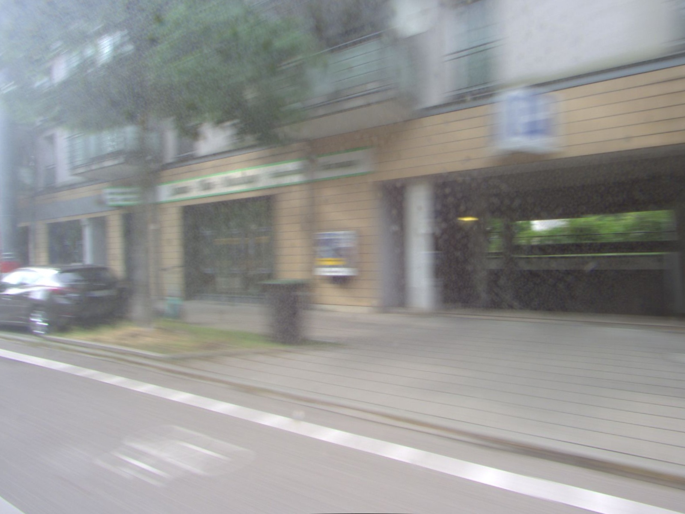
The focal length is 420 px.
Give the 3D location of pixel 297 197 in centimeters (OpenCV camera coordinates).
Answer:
(-116, -148, 1106)

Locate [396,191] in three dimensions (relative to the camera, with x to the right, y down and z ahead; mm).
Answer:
(1409, -1624, 10806)

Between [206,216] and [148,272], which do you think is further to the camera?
[206,216]

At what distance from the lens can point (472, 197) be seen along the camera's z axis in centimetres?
1613

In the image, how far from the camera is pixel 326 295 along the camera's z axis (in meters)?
10.6

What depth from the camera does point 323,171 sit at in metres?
10.6

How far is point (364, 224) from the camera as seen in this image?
9968 mm

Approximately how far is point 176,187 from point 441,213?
860cm

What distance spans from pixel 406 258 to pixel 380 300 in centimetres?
178

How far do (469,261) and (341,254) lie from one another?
755 cm

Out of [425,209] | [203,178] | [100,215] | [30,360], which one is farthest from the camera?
[100,215]

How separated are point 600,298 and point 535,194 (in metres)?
12.0

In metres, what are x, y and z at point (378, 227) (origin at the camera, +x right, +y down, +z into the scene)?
(0.86, -0.68, 10.00)

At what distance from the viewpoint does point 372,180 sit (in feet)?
32.1

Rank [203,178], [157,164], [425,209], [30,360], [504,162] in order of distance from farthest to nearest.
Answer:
[157,164]
[203,178]
[425,209]
[504,162]
[30,360]

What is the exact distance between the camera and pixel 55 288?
8.74m

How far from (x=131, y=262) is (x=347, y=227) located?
9.85 meters

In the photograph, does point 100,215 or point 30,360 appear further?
point 100,215

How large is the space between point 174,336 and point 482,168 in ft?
21.9

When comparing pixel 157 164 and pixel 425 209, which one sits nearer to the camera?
pixel 425 209

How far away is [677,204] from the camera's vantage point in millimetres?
14393

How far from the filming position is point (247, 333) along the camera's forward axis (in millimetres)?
7859

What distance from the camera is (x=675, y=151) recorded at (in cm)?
700
